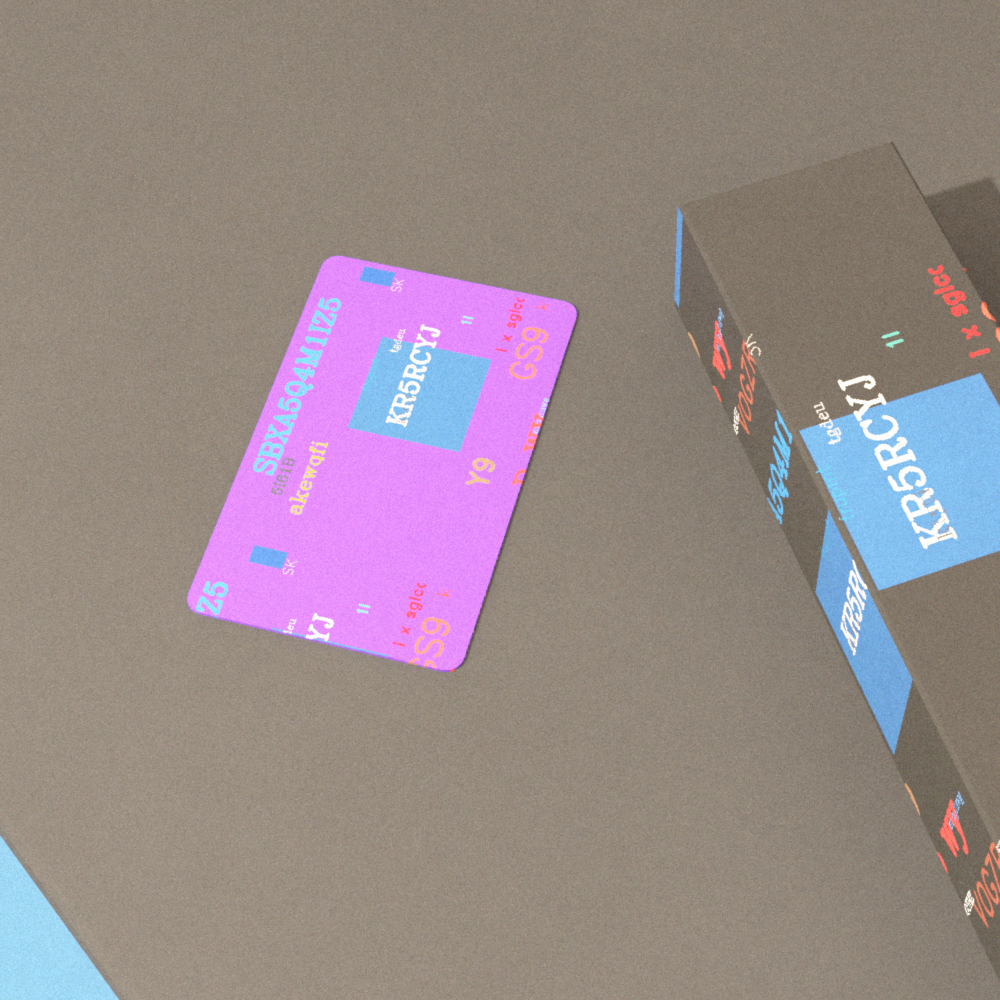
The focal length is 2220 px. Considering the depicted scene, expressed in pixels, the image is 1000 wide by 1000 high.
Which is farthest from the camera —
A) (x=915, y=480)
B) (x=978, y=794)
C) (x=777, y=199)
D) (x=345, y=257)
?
(x=345, y=257)

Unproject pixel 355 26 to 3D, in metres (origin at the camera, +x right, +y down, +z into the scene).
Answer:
(-0.032, -0.105, 0.491)

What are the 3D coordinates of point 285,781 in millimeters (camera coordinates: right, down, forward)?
(-38, 50, 397)

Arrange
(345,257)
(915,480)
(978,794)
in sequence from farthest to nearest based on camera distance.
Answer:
(345,257) > (915,480) > (978,794)

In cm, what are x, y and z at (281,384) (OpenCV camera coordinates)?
(-4.3, -2.3, 44.1)

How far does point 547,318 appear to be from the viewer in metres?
0.446

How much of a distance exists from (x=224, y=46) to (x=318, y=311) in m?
0.078

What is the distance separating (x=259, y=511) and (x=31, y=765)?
0.212 ft

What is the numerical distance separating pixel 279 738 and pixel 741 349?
11.0cm

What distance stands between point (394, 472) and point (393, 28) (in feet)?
0.382

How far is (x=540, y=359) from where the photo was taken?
1.448 feet

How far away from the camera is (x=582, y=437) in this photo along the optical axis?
1.418ft

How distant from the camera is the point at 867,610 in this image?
37.9 centimetres

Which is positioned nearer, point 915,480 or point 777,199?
point 915,480

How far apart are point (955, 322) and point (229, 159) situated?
0.162m

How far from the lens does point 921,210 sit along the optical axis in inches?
16.37

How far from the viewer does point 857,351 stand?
400 millimetres

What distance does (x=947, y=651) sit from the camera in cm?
36.8

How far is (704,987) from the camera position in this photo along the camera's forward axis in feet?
1.226

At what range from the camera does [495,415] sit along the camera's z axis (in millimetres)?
435

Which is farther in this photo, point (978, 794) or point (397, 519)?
point (397, 519)

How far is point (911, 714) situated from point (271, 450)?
0.447 ft
